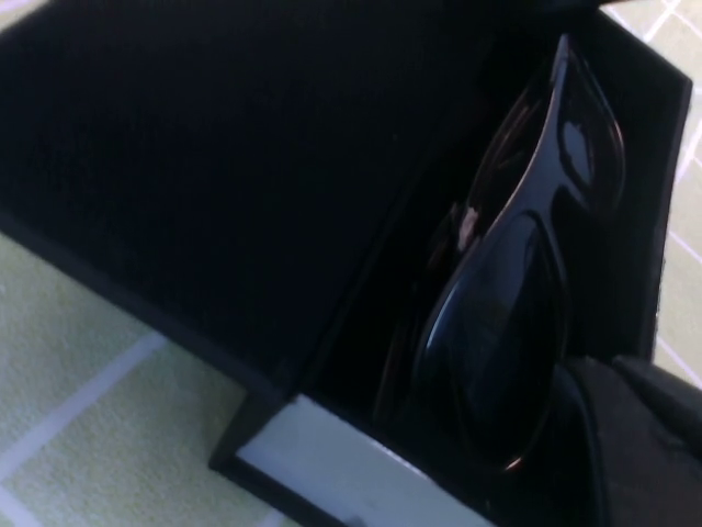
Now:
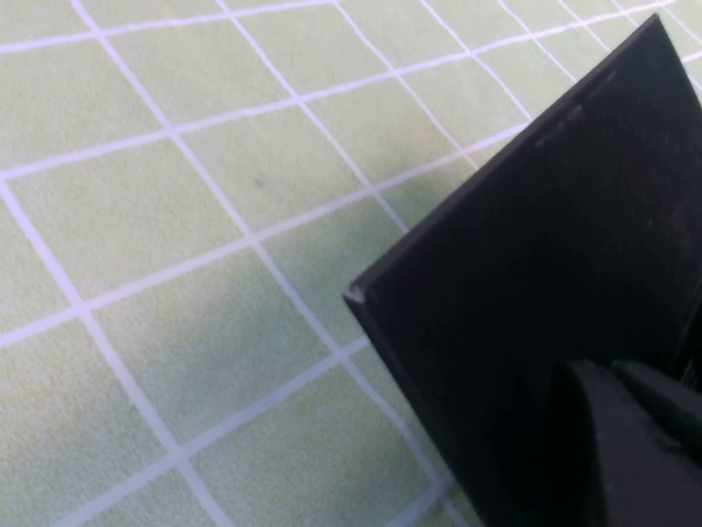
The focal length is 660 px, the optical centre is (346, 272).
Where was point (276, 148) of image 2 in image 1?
out of view
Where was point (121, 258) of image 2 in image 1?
out of view
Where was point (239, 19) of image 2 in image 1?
out of view
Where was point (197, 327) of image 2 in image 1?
out of view
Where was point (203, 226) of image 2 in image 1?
out of view
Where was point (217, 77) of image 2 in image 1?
out of view
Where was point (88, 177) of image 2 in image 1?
out of view
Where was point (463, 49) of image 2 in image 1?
out of view
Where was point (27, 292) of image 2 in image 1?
out of view
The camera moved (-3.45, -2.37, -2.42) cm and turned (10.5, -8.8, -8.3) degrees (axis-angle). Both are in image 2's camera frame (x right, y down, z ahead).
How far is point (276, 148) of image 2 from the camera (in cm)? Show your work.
Match in image 1: out of view, so can't triangulate
Estimated depth ≈ 20.1 cm
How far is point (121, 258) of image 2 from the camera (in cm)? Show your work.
Match in image 1: out of view, so can't triangulate
Estimated depth ≈ 16.0 cm
